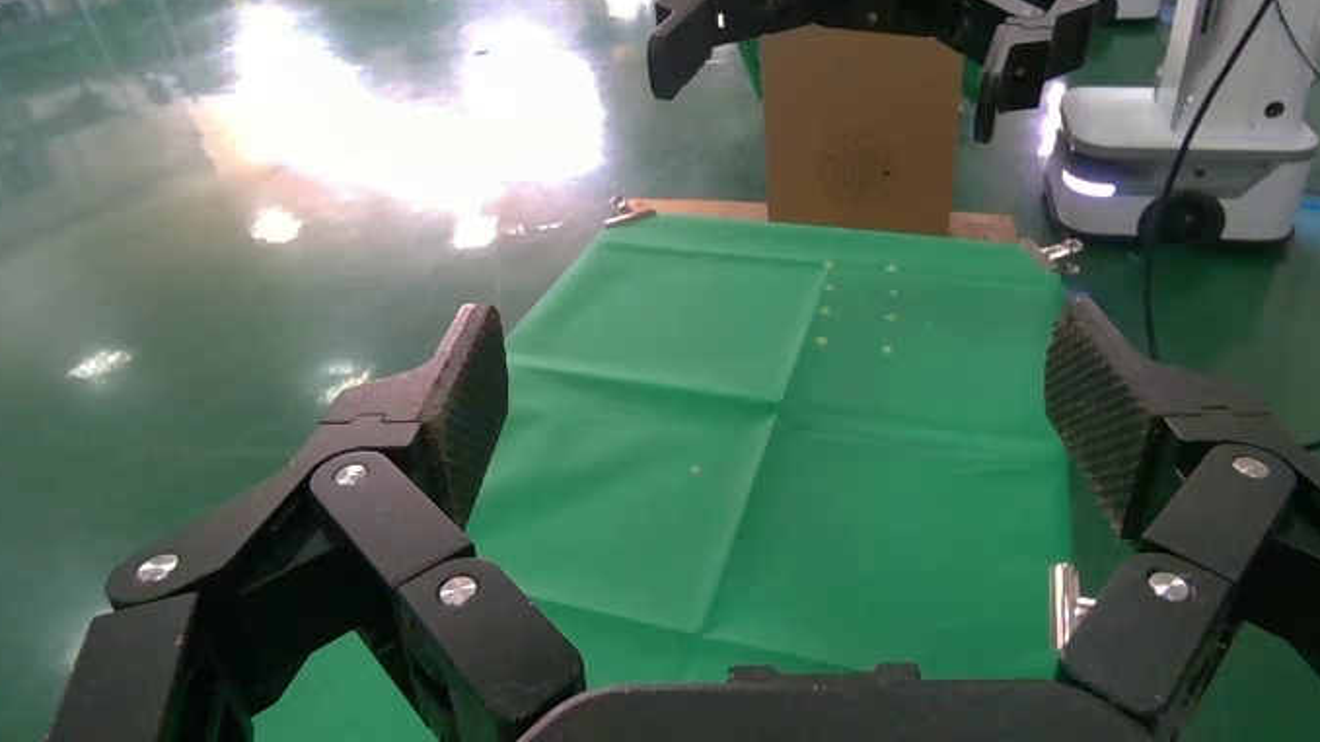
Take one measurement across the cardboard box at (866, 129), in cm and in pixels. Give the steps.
Physical span ≈ 41.1 cm
Endpoints: (765, 121), (957, 137)
Span in pixels = √((957 - 765)² + (137 - 121)²) = 193 px
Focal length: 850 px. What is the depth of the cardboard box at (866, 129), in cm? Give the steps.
Distance from the camera = focal length × physical span / span in pixels = 850 × 41.1 / 193 = 181.0 cm
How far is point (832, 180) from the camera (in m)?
1.899
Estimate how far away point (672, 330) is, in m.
0.954
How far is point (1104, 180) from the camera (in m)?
2.425
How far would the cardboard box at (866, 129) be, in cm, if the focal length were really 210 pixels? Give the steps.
Distance from the camera = focal length × physical span / span in pixels = 210 × 41.1 / 193 = 44.7 cm
